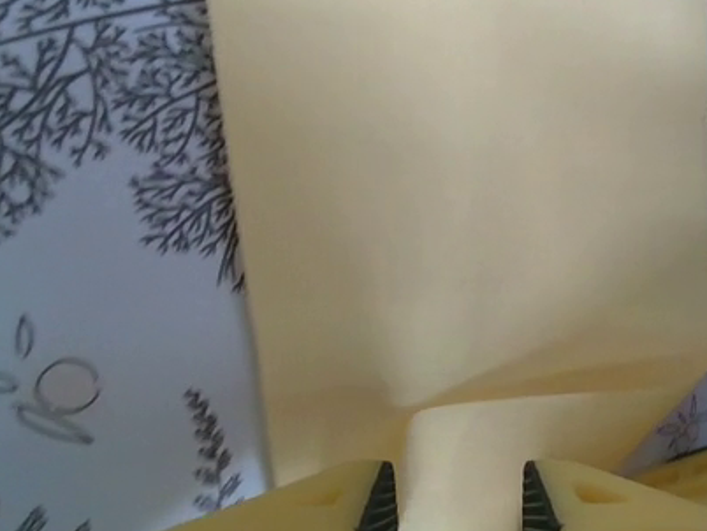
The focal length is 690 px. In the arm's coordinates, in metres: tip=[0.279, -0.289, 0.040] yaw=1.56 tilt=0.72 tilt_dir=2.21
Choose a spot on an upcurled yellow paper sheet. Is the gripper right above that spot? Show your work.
Upcurled yellow paper sheet: pixel (459, 0)
Spot straight below the gripper: (373, 440)
Error right in the picture ≈ 0.017 m
Error up in the picture ≈ 0.074 m
Picture right, in the arm's axes = (cos(yaw), sin(yaw)) = (cos(1.56), sin(1.56)) = (0.011, 1.000)
Picture up, in the arm's axes = (-sin(yaw), cos(yaw)) = (-1.000, 0.011)
Move = error right × picture right + error up × picture up = 0.017 × (0.011, 1.000) + 0.074 × (-1.000, 0.011) = (-0.074, 0.018) m
Goal = tip + move = (0.279, -0.289) + (-0.074, 0.018) = (0.205, -0.271) m
Length of the move = √((-0.074)² + 0.018²) = 0.076 m
Lined up (within 0.02 m)? 0.076 ≥ 0.02, so no
